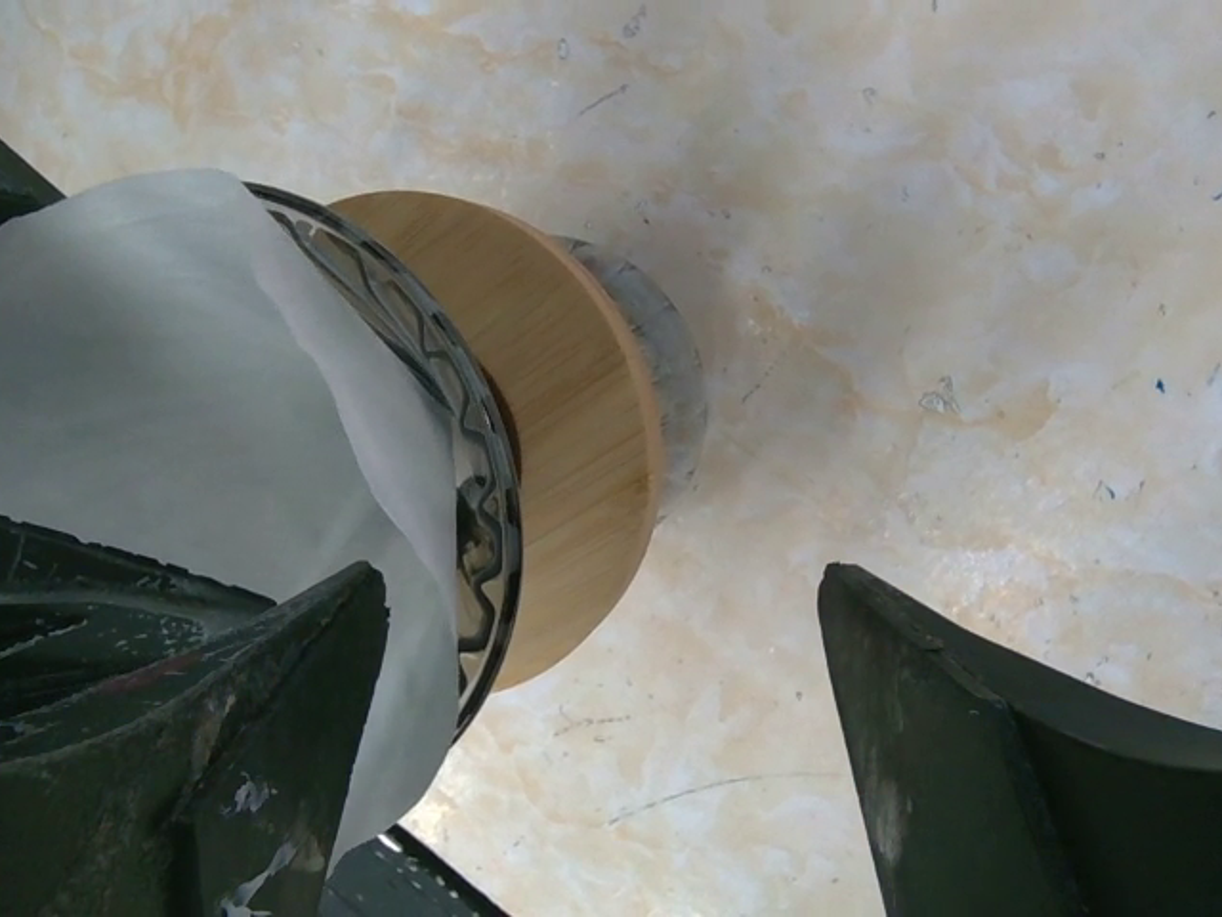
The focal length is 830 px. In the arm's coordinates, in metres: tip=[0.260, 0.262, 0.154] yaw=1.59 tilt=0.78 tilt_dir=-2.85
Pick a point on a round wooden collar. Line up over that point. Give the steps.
Round wooden collar: at (535, 316)
Spot straight below the gripper: (647, 542)
Gap right in the picture ≈ -0.024 m
Gap up in the picture ≈ 0.048 m
Picture right, in the arm's axes = (cos(yaw), sin(yaw)) = (cos(1.59), sin(1.59)) = (-0.019, 1.000)
Picture up, in the arm's axes = (-sin(yaw), cos(yaw)) = (-1.000, -0.019)
Move = gap right × picture right + gap up × picture up = -0.024 × (-0.019, 1.000) + 0.048 × (-1.000, -0.019) = (-0.048, -0.025) m
Goal = tip + move = (0.260, 0.262) + (-0.048, -0.025) = (0.212, 0.237) m
Length of the move = √((-0.048)² + (-0.025)²) = 0.054 m
Lined up before the move (within 0.02 m)? 0.054 ≥ 0.02, so no
